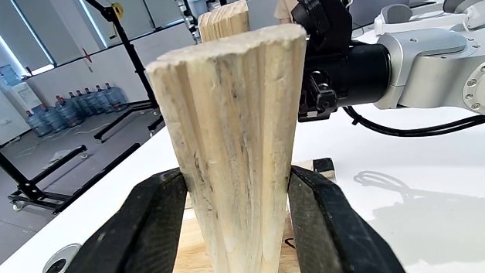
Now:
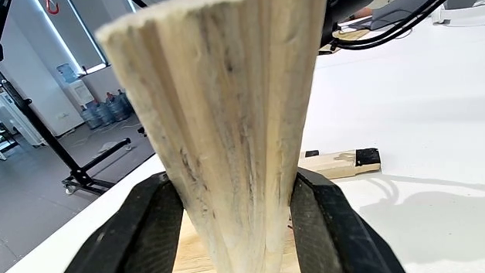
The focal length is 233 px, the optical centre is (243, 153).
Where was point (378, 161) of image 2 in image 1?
[332, 168]
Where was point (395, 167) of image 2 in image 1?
[346, 174]
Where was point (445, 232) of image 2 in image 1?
[388, 232]
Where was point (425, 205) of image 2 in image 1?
[371, 208]
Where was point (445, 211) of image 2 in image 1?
[388, 213]
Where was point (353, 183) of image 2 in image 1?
hidden
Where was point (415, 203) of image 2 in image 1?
[363, 207]
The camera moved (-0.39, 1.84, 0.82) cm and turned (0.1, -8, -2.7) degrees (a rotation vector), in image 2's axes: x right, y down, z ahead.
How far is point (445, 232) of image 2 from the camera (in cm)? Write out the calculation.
Match in image 1: (388, 232)
Lens distortion: small
With the camera's turn undone = (388, 232) rotated by (-0.1, 8, 2.7) degrees = (433, 249)
Shift in y = 249 − 232 = 17 px
Pixels from centre = 249 − 153 = 96 px
Depth = (focal length × move down − pixels from centre × move ahead) ÷ shift = (233 × 1.84 − 96 × 0.82) ÷ 17 = (428.72 − 78.72) ÷ 17 = 350 ÷ 17 = 20.6 cm
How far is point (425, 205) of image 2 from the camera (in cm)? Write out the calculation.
Match in image 1: (371, 208)
Lens distortion: small
With the camera's turn undone = (371, 208) rotated by (-0.1, 8, 2.7) degrees = (414, 221)
Shift in y = 221 − 205 = 16 px
Pixels from centre = 221 − 153 = 68 px
Depth = (focal length × move down − pixels from centre × move ahead) ÷ shift = (233 × 1.84 − 68 × 0.82) ÷ 16 = (428.72 − 55.76) ÷ 16 = 372.96 ÷ 16 = 23.3 cm
